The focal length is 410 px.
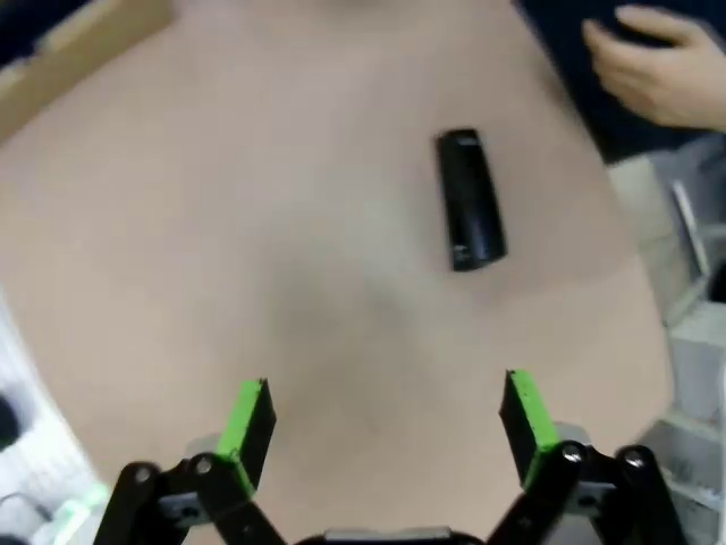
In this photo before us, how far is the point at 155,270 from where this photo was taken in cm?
31.3

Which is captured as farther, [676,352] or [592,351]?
[676,352]

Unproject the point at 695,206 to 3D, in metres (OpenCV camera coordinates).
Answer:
(1.441, -0.323, 1.354)

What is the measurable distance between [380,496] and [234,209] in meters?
0.289

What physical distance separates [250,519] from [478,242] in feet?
0.865

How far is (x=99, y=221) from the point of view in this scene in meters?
0.304

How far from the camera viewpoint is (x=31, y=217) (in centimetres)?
29.0

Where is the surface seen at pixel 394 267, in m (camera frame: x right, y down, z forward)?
(0.026, -0.011, 0.346)

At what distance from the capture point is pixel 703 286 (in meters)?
1.433

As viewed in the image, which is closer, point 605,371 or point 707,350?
point 605,371

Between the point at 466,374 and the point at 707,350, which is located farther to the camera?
the point at 707,350

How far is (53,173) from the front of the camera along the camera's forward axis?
294 mm

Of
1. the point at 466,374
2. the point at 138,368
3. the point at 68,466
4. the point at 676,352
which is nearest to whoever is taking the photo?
the point at 138,368

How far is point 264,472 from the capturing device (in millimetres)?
334

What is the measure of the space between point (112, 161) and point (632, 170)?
5.672 feet

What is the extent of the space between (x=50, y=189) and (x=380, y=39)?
335 millimetres

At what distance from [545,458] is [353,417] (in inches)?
10.49

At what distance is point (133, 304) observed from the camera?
0.311 m

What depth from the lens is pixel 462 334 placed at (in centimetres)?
35.7

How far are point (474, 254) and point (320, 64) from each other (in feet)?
0.698

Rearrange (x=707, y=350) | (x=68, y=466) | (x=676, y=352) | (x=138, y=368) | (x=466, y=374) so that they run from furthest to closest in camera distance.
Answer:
(x=676, y=352) > (x=707, y=350) > (x=68, y=466) > (x=466, y=374) > (x=138, y=368)

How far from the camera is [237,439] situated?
10.6 centimetres

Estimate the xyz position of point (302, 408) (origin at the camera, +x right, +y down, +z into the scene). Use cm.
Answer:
(-5.2, 10.8, 33.7)
